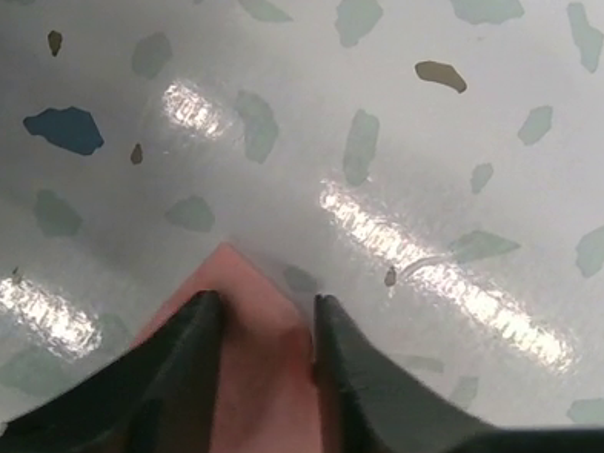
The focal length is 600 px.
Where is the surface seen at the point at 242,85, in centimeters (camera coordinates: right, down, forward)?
(-1.5, -3.6, 15.1)

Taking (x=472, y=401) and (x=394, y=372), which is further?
(x=472, y=401)

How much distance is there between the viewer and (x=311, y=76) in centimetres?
15.2

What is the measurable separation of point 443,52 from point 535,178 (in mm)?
41

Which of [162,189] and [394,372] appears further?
[162,189]

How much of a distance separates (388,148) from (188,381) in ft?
0.28

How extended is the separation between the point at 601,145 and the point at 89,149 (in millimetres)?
134

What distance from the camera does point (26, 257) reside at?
15.2cm

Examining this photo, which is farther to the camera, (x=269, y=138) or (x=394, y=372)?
(x=269, y=138)

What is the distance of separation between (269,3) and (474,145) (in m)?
0.06

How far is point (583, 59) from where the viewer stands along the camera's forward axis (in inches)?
6.14

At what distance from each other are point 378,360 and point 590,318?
0.295ft

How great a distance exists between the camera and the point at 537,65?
15.5cm

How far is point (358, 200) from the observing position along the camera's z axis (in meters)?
0.16

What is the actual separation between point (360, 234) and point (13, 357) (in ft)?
0.31

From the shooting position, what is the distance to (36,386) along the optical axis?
0.15 m

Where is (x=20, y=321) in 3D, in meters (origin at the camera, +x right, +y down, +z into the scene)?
(-0.072, 0.024, 0.153)

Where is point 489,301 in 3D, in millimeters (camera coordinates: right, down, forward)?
(50, 20, 160)

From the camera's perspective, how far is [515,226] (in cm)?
15.9

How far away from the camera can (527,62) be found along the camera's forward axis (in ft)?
0.51

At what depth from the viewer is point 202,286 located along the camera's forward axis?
153 mm
